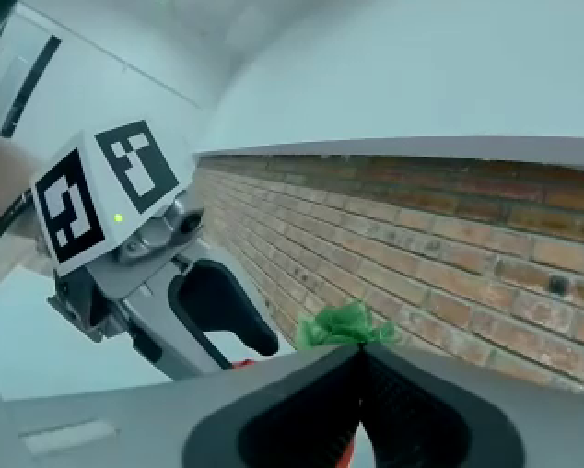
What is the distance between the camera and point (227,80)?
Options: 201 cm | 388 cm | 104 cm | 54 cm
388 cm
What is the distance between the camera and point (151,48)?
Options: 355 cm | 185 cm
355 cm
What is the distance between the camera and point (155,67)?
Options: 213 cm | 73 cm | 125 cm | 364 cm
364 cm
What is the distance between the camera and point (352,279)?
Options: 79 cm | 132 cm | 223 cm
79 cm
